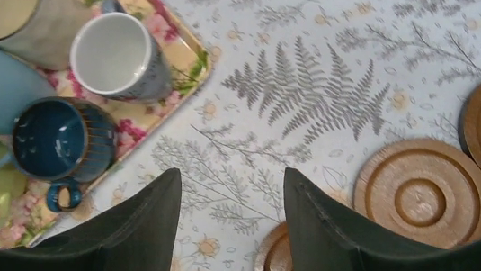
I need the cream mug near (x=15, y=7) at the coaster near (x=419, y=187). Do I move it left or right in the picture? Answer: Right.
To place the coaster near (x=419, y=187) at the cream mug, would a person move it down or up in the picture? Answer: Up.
do the fingertips undershoot the cream mug when the gripper goes 10 cm forward? Yes or no? Answer: Yes.
Determine whether a 4 cm forward translation of the gripper leaves the fingertips short of the point level with the coaster near (x=419, y=187). Yes or no? Answer: Yes.
